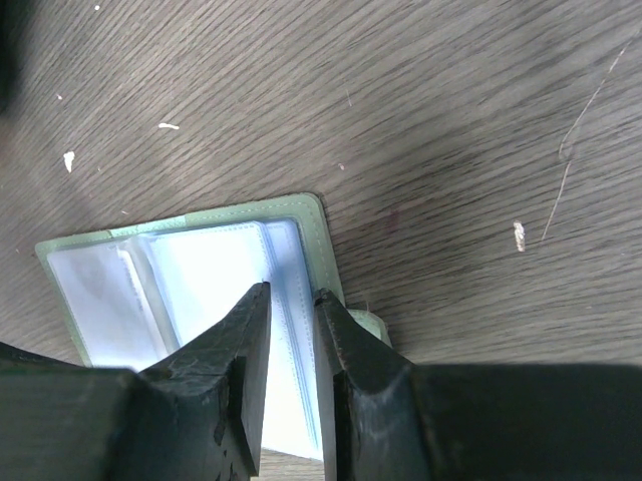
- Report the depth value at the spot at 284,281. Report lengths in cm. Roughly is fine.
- Maybe 15 centimetres.
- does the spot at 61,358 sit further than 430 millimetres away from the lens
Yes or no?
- No
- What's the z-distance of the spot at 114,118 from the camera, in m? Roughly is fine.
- Approximately 0.17 metres.
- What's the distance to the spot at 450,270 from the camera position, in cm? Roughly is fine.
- Looks like 13 centimetres.
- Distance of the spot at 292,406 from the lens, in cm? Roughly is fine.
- Roughly 17 centimetres from the viewpoint.
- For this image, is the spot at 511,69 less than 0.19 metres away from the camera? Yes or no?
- Yes
